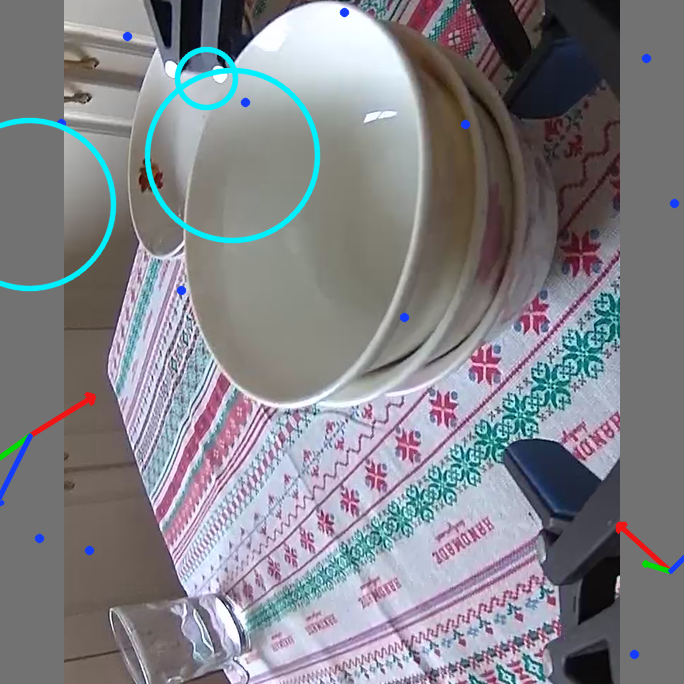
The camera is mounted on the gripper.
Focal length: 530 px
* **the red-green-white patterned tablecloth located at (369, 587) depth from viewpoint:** 25.8 centimetres
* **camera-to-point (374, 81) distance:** 14.1 centimetres
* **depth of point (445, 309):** 11.3 centimetres
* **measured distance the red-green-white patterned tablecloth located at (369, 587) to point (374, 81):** 23.8 centimetres
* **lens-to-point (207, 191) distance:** 16.9 centimetres
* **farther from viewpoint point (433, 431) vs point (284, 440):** point (284, 440)
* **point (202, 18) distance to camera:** 18.1 centimetres
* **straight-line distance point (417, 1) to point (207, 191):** 13.4 centimetres
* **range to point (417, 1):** 20.1 centimetres
